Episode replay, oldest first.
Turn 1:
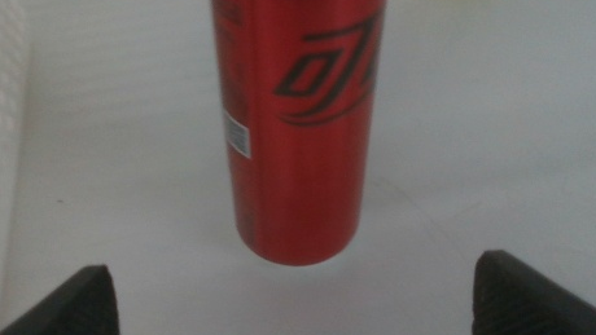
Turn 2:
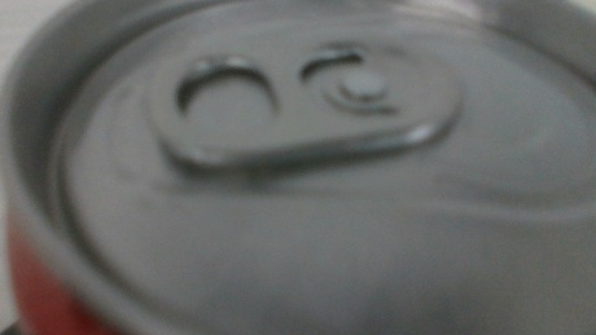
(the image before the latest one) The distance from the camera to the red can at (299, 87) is 178 mm.
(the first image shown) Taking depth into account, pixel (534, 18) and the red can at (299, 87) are 273 mm apart.
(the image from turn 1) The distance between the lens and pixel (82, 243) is 257 mm.
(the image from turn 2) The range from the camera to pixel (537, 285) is 205 mm.
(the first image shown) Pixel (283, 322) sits 229 mm from the camera.
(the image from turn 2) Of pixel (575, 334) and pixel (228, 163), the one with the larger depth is pixel (228, 163).
